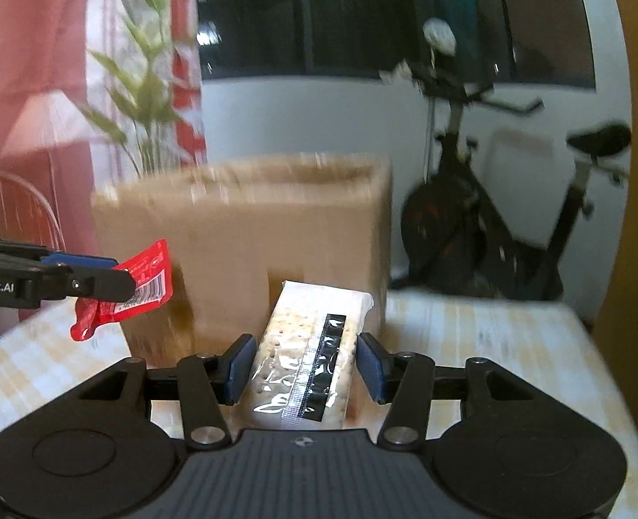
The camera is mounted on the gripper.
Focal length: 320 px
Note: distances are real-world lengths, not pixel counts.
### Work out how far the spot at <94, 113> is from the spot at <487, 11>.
It comes to 1720 millimetres.

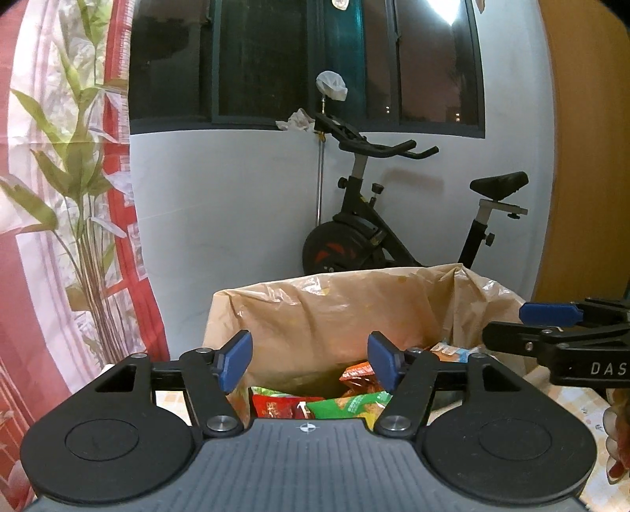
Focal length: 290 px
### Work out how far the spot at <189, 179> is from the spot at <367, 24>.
It comes to 1437 millimetres.

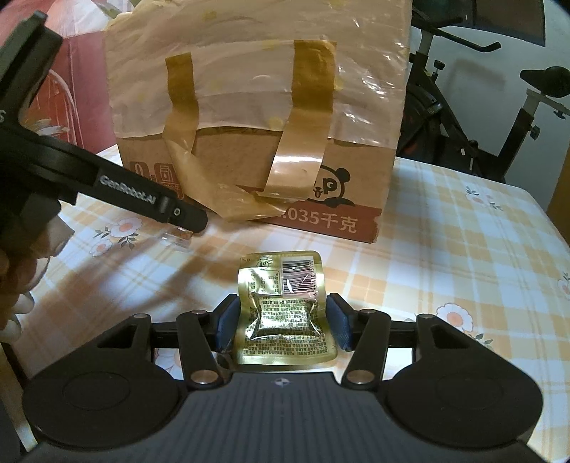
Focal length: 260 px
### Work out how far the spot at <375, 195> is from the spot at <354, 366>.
It comes to 150 millimetres.

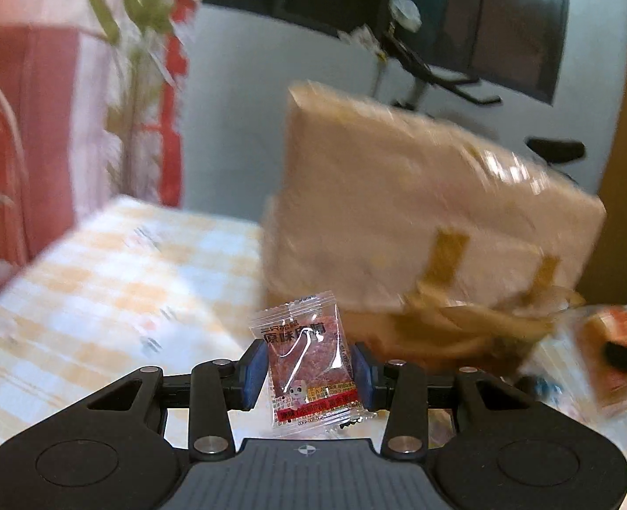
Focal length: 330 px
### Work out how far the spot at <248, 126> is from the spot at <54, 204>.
It comes to 912 millimetres.

